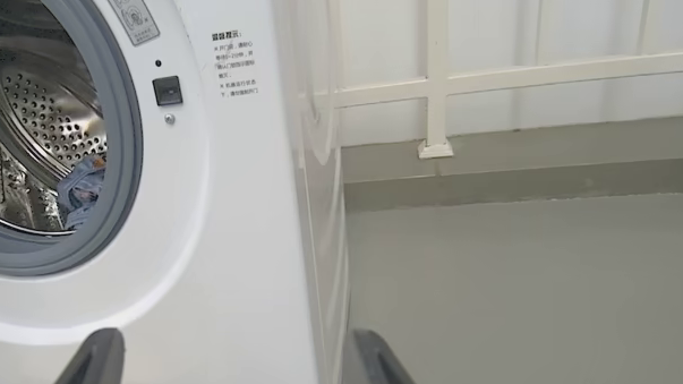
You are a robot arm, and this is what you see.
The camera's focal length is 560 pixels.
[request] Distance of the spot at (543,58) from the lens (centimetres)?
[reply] That's 115.1 cm.
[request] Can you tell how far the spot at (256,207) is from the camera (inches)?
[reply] It's 17.0 in away.
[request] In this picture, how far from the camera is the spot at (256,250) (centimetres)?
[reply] Maybe 44.6 cm.
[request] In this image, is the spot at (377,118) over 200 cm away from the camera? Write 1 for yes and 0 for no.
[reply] 0
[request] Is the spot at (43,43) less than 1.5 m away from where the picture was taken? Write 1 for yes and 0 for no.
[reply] 1
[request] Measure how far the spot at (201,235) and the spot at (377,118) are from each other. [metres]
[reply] It's about 0.764 m.
